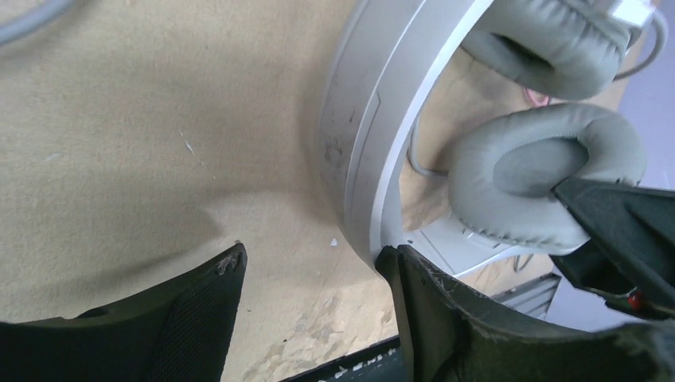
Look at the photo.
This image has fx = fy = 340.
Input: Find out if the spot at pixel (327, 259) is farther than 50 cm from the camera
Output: no
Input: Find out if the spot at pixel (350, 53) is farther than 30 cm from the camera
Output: no
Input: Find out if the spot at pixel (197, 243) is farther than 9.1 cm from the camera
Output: yes
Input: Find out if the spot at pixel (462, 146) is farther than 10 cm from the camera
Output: yes
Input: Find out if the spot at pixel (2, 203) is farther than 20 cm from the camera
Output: no
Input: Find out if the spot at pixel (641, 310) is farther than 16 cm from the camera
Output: yes
